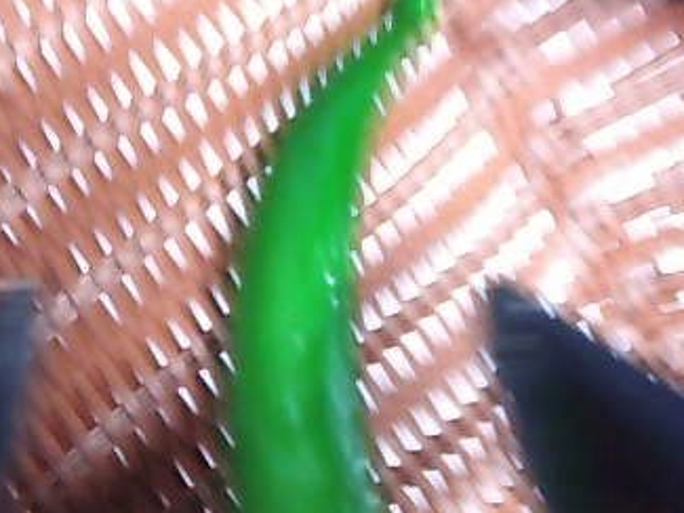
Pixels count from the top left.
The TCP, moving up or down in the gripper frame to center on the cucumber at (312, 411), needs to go 2.4 cm down.
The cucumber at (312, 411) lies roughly 2.7 cm from the fingertips.
